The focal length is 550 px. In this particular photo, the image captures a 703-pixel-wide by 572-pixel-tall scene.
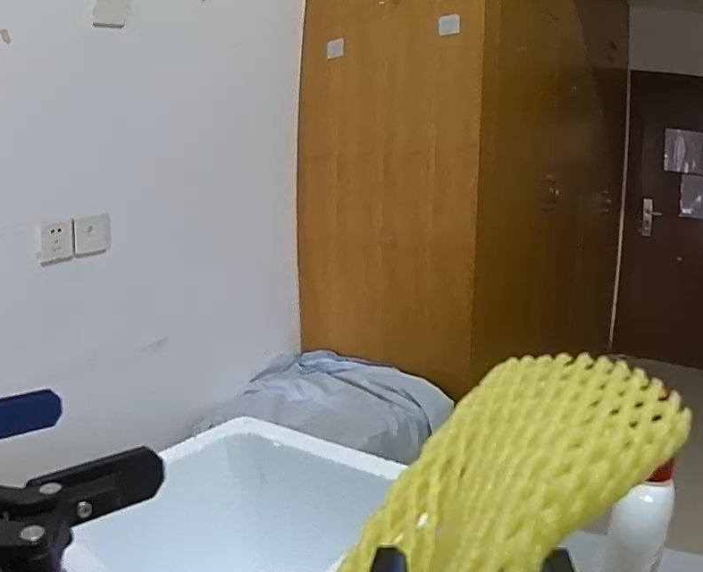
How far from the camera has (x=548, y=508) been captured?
10.7cm

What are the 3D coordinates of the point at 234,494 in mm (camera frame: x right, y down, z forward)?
(-83, 134, 343)

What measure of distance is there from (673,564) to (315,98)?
154.1 centimetres

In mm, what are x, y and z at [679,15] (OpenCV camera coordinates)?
(2048, -2043, 2986)

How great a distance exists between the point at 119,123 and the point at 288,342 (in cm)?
87.0

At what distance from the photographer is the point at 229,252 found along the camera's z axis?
1.495 m

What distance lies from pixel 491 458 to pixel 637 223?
3.749m

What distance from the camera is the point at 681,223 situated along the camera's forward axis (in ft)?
10.400

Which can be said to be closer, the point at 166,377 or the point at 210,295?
the point at 166,377

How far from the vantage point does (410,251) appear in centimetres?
149.9

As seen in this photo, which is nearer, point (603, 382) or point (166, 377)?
point (603, 382)

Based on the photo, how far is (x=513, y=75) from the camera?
1.501m

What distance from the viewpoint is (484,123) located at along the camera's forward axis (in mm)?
1363

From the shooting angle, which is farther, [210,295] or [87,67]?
[210,295]

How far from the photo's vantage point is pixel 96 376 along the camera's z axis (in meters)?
1.168

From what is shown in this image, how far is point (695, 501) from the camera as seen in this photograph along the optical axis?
64.61 inches

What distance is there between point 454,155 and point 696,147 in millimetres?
2641

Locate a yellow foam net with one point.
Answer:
(506, 494)
